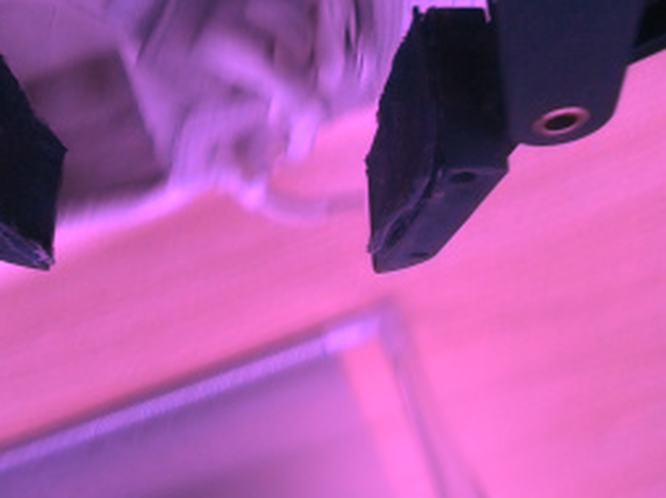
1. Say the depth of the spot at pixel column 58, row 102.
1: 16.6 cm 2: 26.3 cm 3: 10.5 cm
1
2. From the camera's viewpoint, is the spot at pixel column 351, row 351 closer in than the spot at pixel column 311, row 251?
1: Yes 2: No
2
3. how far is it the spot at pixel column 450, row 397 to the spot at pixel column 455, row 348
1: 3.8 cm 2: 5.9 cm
1
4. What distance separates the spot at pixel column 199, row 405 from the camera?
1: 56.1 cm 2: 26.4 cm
2
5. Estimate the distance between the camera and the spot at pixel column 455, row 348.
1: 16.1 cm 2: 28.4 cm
2
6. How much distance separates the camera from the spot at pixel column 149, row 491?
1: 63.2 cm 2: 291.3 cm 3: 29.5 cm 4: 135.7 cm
3
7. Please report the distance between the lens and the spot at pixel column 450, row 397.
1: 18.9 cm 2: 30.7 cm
2
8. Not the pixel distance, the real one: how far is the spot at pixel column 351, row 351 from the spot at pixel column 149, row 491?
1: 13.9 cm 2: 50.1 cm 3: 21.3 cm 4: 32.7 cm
1
